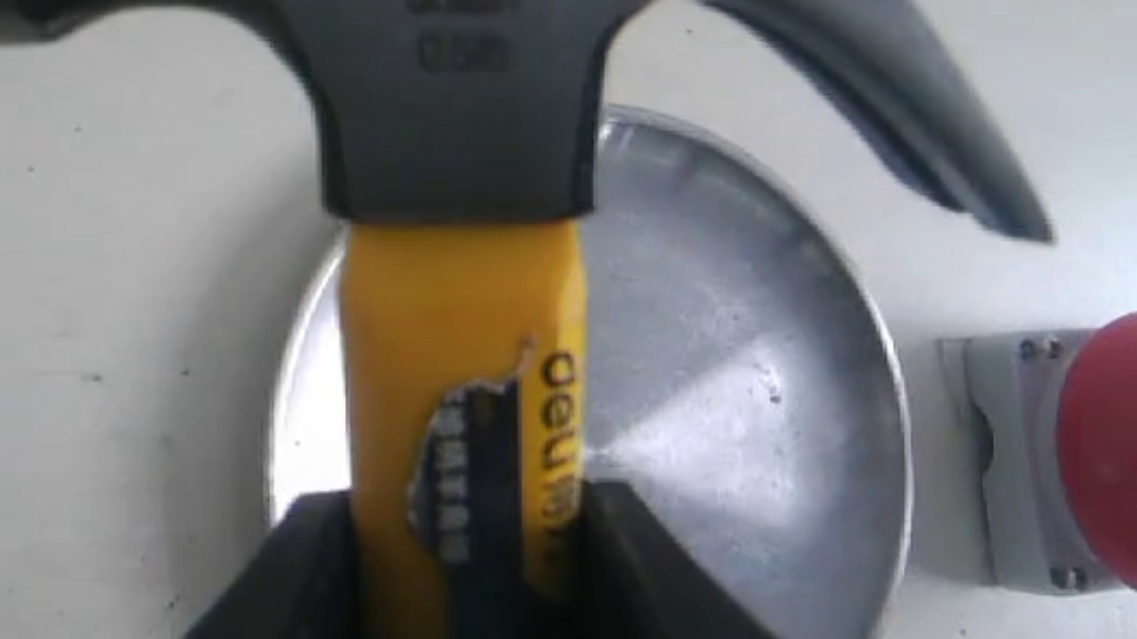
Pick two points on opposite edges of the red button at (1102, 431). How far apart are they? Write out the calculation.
Real size ~ 7.0 cm
Endpoints: (1102, 331), (1102, 557)
Size in pixels = 557 - 331 = 226 px
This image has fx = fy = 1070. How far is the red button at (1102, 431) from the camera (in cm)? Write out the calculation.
Depth = focal length * real size / size in pixels = 1070 * 7.0 / 226 = 33.1 cm
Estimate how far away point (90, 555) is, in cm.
27.1
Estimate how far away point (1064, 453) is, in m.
0.333
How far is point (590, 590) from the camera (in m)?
0.102
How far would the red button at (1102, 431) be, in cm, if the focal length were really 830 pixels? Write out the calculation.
Depth = focal length * real size / size in pixels = 830 * 7.0 / 226 = 25.7 cm
